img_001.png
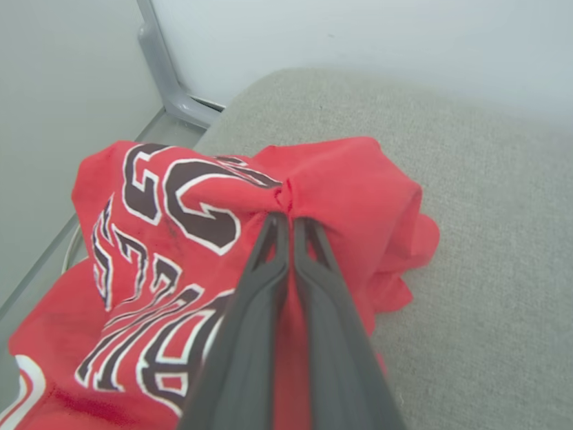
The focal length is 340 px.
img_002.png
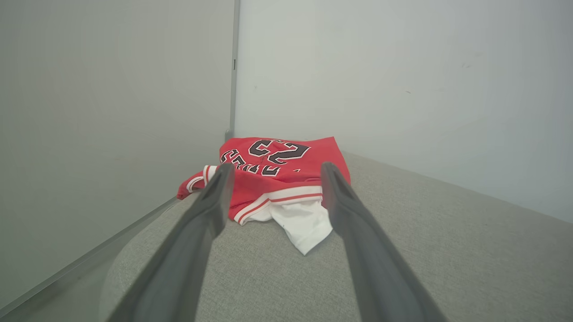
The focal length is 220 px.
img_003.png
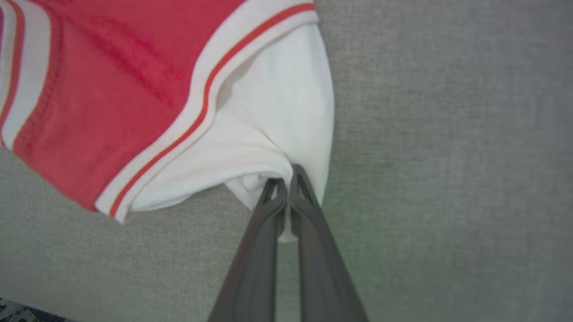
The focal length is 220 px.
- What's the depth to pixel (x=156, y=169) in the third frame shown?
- 4 inches
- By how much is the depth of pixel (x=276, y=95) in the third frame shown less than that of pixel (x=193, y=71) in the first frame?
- 24 inches
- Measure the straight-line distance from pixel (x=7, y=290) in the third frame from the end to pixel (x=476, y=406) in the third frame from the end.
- 25 inches
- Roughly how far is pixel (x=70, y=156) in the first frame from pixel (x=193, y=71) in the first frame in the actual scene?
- 12 inches
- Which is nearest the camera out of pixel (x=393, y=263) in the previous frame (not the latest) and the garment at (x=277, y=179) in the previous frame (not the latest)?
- pixel (x=393, y=263) in the previous frame (not the latest)
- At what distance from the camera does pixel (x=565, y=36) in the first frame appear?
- 13 inches
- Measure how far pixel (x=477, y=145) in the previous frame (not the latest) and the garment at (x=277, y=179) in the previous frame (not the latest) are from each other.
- 24 inches
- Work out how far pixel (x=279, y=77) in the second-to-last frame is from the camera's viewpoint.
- 31 inches
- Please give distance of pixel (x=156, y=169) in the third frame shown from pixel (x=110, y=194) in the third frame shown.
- 1 inch
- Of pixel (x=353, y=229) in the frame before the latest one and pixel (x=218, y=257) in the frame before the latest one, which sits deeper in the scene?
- pixel (x=218, y=257) in the frame before the latest one
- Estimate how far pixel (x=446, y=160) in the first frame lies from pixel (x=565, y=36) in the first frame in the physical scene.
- 9 inches
